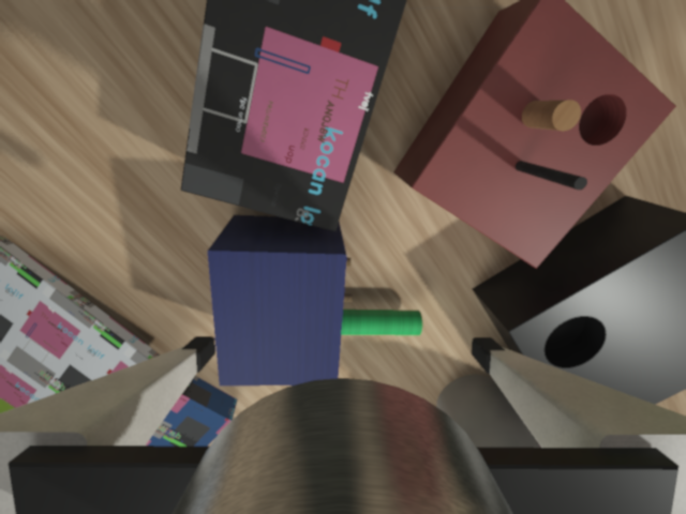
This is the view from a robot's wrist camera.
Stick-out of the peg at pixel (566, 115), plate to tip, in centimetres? 2.4 centimetres.
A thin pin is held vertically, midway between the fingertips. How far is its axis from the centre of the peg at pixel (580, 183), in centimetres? 11.2 centimetres.
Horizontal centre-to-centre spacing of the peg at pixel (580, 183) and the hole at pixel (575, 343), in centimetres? 11.7 centimetres.
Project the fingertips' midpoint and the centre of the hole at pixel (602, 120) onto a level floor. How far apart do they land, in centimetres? 15.6 centimetres.
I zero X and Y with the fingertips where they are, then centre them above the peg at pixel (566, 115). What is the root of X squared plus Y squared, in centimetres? 12.9 centimetres.
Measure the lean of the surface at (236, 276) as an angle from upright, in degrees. 90 deg.
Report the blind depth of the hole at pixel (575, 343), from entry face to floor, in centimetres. 1.8 centimetres.
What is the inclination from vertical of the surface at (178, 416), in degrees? 90 deg.
